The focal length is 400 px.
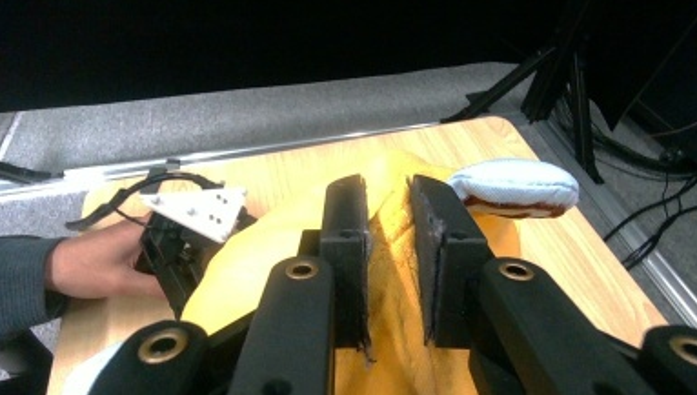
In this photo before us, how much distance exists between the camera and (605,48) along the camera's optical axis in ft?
4.386

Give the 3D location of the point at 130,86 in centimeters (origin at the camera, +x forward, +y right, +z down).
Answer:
(129.0, -72.0, -36.7)

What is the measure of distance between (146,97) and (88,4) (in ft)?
1.096

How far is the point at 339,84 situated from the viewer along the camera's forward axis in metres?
1.640

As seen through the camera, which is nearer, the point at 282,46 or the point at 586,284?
the point at 586,284

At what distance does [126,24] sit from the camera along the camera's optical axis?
3.696 feet

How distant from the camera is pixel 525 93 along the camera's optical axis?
5.470ft

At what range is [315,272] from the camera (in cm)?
7.0

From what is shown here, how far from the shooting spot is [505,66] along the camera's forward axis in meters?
1.755

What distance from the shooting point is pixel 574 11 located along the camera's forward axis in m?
1.238

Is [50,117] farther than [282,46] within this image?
Yes

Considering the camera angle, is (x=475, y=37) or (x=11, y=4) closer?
(x=11, y=4)

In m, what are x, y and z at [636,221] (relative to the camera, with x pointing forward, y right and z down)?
(1.270, 0.926, 0.076)

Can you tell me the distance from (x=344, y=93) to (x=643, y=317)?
1.355 meters

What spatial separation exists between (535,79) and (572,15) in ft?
0.863

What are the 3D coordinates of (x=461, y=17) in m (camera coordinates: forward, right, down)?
(1.374, 0.395, -0.632)

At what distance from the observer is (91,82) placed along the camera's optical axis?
4.098 ft

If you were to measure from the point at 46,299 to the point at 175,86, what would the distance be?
113.5cm

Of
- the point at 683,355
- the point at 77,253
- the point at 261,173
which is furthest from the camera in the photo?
the point at 261,173

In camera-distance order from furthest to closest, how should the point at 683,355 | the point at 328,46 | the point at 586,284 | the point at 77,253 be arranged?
1. the point at 328,46
2. the point at 586,284
3. the point at 77,253
4. the point at 683,355

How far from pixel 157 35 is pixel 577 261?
124.0 cm

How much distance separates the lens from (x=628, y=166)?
4.660 feet

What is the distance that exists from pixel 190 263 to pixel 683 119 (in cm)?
157.4
